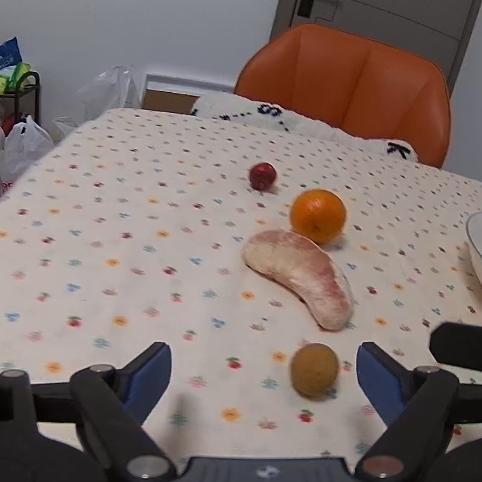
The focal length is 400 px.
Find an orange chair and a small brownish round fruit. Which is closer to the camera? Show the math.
Orange chair: at (352, 88), depth ≈ 84.5 cm
Small brownish round fruit: at (315, 370), depth ≈ 18.9 cm
Compare the depths: 18.9 < 84.5
Answer: small brownish round fruit
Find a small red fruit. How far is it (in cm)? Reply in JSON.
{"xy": [262, 174], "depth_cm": 36.5}
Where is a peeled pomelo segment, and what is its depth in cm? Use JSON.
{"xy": [301, 284], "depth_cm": 25.5}
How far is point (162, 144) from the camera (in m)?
0.42
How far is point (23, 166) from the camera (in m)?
1.23
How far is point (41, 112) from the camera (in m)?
1.60
